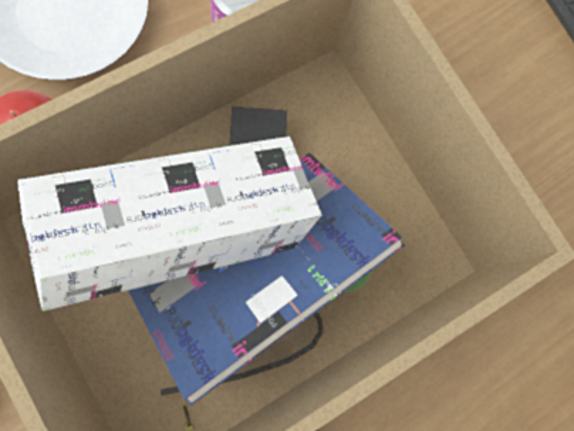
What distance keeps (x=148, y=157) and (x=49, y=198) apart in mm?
221

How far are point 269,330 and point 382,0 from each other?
0.29 m

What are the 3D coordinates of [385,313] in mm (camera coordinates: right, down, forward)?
(98, 97, 626)

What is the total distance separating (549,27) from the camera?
0.70 metres

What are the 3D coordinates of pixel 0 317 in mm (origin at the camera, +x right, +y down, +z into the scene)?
(-203, 72, 453)

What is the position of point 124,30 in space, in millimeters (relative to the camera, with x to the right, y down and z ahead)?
(-168, -191, 641)

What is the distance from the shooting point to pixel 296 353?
603 mm

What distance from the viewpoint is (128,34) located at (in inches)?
24.98

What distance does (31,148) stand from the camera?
494 mm

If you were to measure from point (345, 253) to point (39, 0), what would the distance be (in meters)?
0.42

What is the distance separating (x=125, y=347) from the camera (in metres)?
0.60

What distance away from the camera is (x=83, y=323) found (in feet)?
1.96

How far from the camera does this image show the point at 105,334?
0.60 m

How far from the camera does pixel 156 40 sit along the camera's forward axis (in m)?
0.66

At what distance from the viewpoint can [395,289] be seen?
63.1 centimetres
